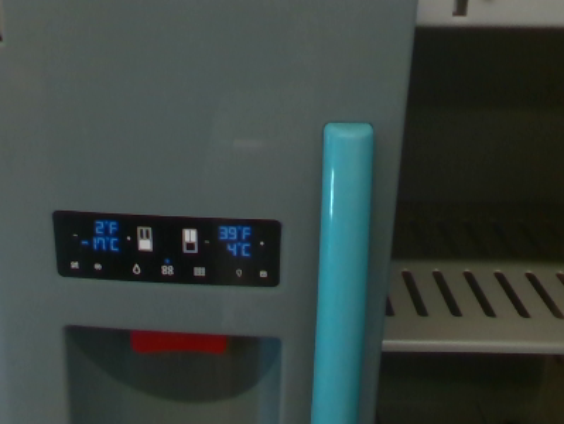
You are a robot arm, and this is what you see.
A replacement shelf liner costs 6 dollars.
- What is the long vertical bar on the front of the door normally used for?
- It is normally gripped to pull the door open or push it shut.
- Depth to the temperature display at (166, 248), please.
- approximately 33.1 cm
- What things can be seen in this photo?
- A grey refrigerator door with a control panel, a long handle, a recessed dispenser area with a red piece, and a slotted shelf are in view.
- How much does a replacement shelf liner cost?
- A replacement shelf liner costs 6 dollars.
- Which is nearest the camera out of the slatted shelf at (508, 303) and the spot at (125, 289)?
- the spot at (125, 289)
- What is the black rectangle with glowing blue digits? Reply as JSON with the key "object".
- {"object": "control panel"}
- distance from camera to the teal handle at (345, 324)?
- approximately 32.5 cm
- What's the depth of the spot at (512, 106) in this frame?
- approximately 54.8 cm
